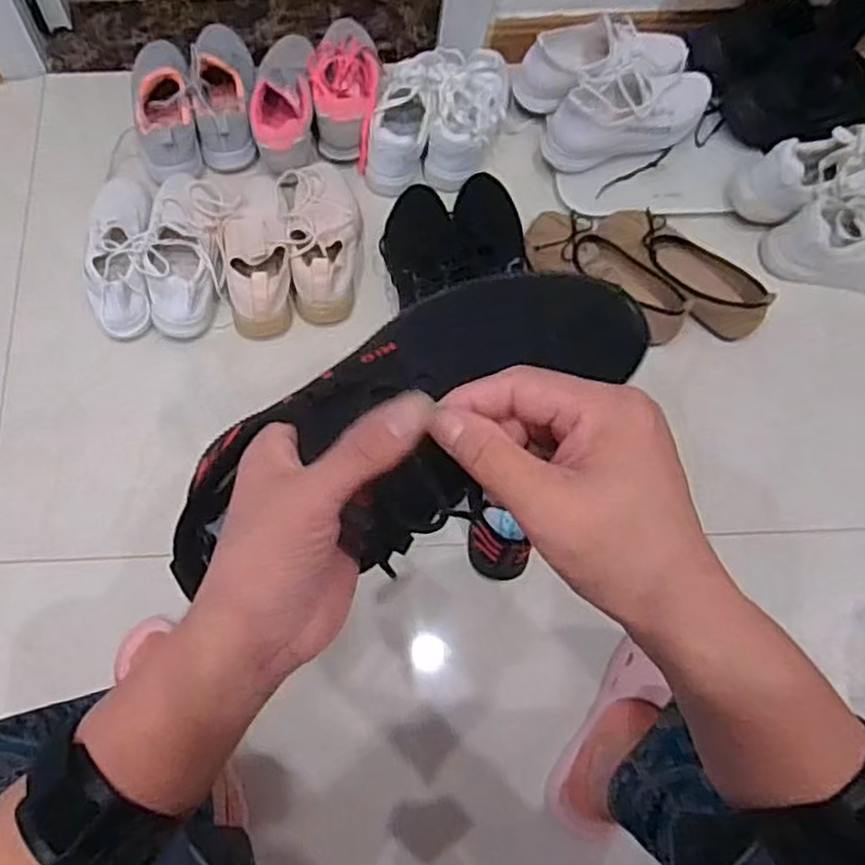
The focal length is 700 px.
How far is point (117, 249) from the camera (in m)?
0.91
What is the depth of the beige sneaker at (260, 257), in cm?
94.5
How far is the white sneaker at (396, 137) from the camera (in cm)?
100.6
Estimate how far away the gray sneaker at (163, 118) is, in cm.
101.9
